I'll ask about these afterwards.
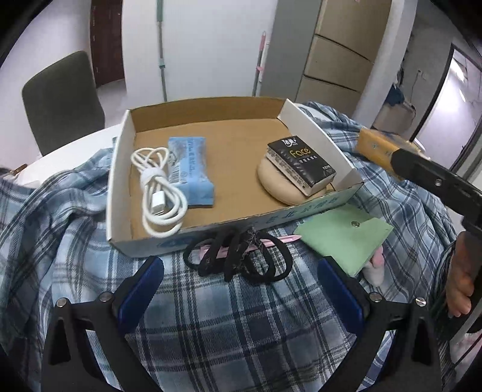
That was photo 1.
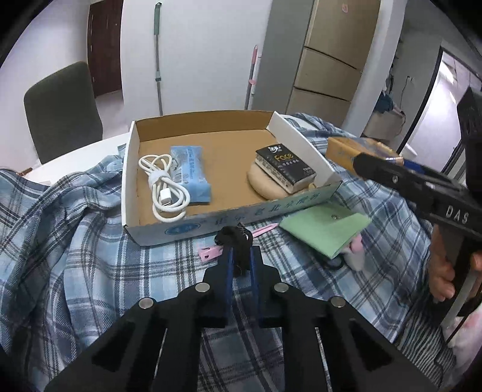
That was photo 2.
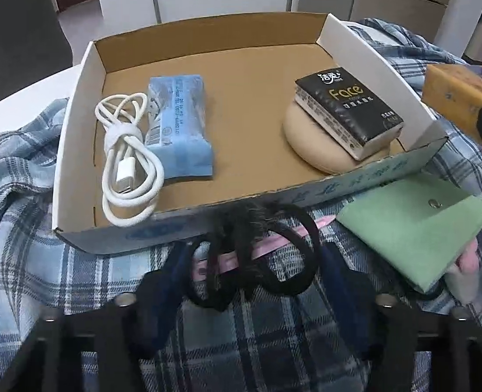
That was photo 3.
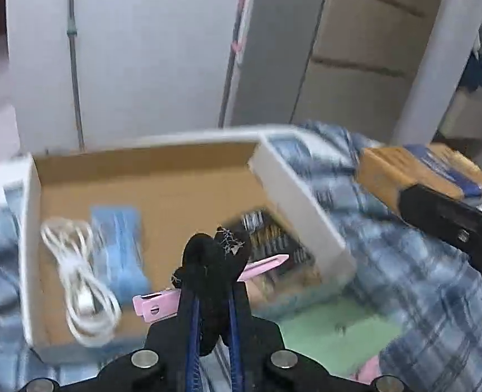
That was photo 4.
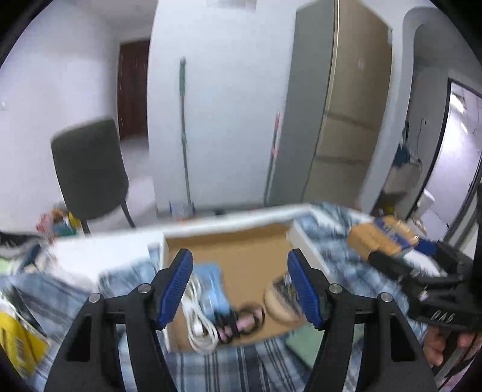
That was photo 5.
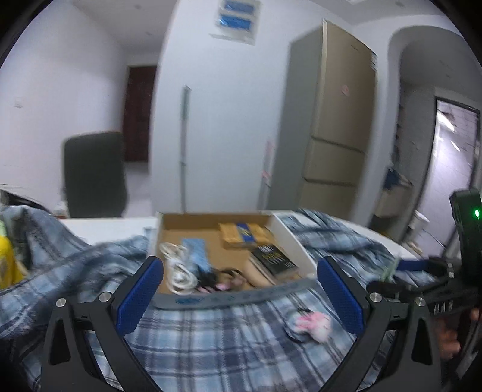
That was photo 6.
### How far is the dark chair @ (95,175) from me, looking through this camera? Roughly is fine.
Approx. 72 centimetres.

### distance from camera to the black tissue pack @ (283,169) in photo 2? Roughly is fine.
Approx. 20 centimetres.

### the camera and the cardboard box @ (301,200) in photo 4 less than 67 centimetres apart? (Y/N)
Y.

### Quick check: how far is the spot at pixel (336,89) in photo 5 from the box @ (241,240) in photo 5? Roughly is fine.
Approx. 88 centimetres.

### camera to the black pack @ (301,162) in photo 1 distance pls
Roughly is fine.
Approx. 16 centimetres.

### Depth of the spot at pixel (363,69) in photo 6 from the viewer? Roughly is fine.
Approx. 78 centimetres.

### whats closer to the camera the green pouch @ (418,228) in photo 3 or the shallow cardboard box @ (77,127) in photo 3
The green pouch.

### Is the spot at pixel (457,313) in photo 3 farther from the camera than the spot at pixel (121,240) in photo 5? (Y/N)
N.

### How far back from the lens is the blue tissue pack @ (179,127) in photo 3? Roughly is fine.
Approx. 15 centimetres.

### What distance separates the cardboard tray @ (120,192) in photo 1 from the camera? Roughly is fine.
Approx. 13 centimetres.

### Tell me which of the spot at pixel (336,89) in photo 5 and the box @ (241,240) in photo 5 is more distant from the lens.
The spot at pixel (336,89) in photo 5.

